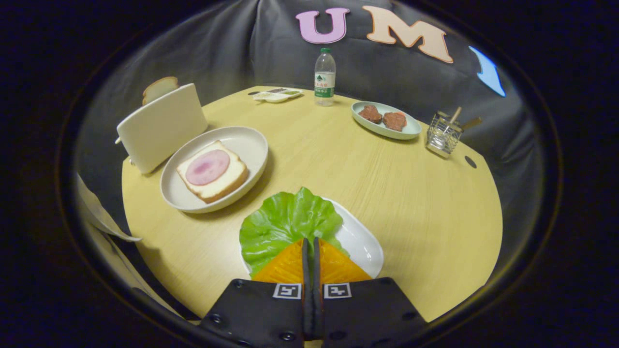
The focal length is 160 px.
- the green lettuce leaf seen at x=285, y=224-the oval dish seen at x=382, y=130 closer to camera: The green lettuce leaf
- point x=423, y=206 range from camera: 8.7 in
- distance camera to the round plate seen at x=246, y=139: 11.3 in
